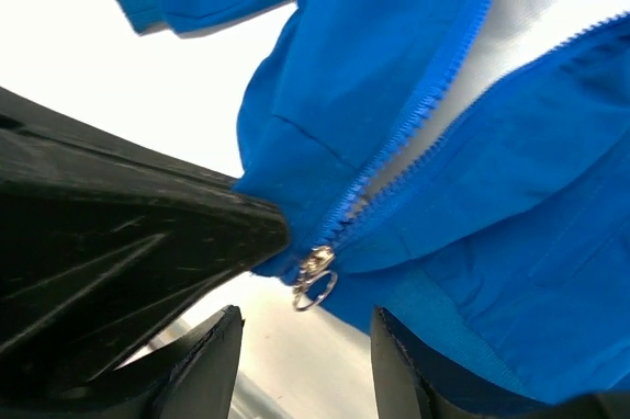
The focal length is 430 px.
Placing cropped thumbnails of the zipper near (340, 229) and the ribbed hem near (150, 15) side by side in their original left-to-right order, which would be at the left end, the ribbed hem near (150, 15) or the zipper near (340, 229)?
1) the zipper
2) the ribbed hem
2) the ribbed hem
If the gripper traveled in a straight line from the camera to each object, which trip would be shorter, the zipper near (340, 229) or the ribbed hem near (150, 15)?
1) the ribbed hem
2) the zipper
2) the zipper
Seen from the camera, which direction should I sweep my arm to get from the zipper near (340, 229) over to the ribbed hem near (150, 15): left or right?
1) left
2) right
1) left
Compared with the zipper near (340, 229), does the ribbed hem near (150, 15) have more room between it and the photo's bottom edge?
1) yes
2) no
1) yes
